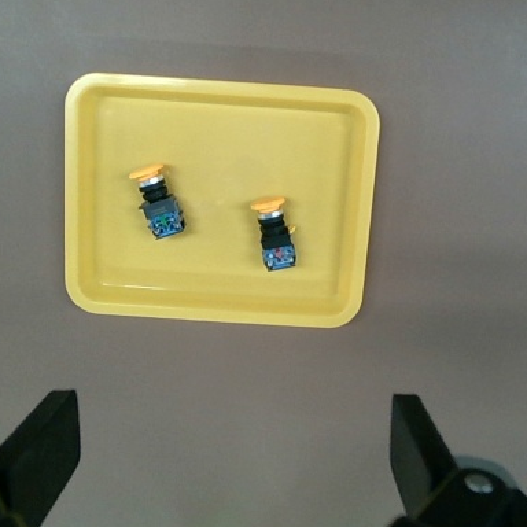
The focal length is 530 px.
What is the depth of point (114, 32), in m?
0.57
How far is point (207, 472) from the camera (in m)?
0.67
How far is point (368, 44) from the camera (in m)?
0.58
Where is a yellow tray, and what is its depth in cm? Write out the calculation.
Position in the image: (96, 115)
Endpoints: (64, 191), (372, 211)
Span in the image = √((372 - 64)² + (211 - 191)²) = 309 px
Actual span ≈ 33.7 cm
Distance = focal length × actual span / span in the image = 530 × 33.7 / 309 = 57.8 cm
